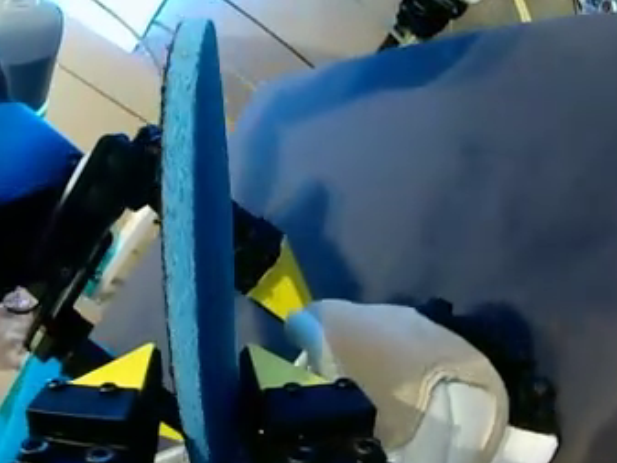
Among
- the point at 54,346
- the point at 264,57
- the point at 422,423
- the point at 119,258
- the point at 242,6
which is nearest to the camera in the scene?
the point at 422,423

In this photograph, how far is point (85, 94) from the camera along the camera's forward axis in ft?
5.74

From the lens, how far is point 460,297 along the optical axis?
21.1cm

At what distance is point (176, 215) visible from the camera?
0.217ft

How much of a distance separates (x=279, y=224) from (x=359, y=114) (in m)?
0.15

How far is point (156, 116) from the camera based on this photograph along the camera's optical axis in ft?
6.34

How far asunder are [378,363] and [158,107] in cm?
212.1

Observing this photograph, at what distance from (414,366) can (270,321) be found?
25.7cm

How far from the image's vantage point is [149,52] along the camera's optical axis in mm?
1758

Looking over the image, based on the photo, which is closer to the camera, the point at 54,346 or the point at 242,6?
the point at 54,346

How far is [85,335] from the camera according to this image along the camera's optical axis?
0.17m

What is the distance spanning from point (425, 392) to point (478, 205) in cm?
17.0

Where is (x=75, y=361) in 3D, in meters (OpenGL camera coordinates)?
(-0.112, -0.069, -0.162)

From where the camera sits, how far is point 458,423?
9.4 cm

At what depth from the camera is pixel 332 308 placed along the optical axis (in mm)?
108

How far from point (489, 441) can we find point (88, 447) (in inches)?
4.45

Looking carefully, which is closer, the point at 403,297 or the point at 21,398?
the point at 403,297

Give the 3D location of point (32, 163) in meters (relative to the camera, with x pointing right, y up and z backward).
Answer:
(-0.103, 0.025, -0.117)

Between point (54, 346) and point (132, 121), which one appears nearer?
point (54, 346)

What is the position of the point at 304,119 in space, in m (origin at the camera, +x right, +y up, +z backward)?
(-0.001, 0.163, -0.556)

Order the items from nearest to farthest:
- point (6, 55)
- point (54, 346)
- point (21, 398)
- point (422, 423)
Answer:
point (422, 423)
point (54, 346)
point (6, 55)
point (21, 398)

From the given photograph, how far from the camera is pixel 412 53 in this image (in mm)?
396

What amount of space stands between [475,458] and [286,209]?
0.37m
